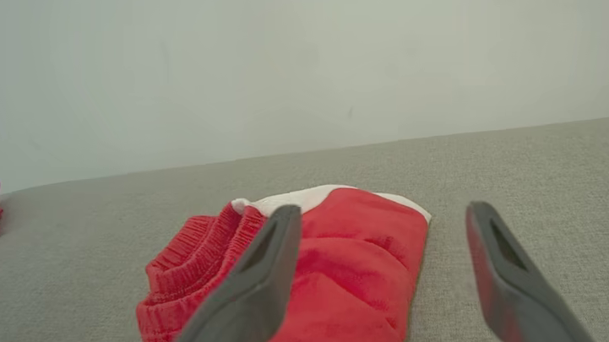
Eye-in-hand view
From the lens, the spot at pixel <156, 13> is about 682 millimeters away.
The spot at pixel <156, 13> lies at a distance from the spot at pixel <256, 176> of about 358 millimeters.
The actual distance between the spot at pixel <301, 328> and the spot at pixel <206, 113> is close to 576 millimeters.
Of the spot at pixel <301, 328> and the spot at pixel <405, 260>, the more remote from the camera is the spot at pixel <405, 260>.
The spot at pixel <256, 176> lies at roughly 469 millimeters from the camera.
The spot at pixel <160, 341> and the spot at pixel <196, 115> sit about 548 millimeters from each other.
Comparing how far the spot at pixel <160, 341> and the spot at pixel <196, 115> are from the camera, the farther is the spot at pixel <196, 115>.
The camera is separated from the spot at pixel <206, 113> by 727 millimeters.
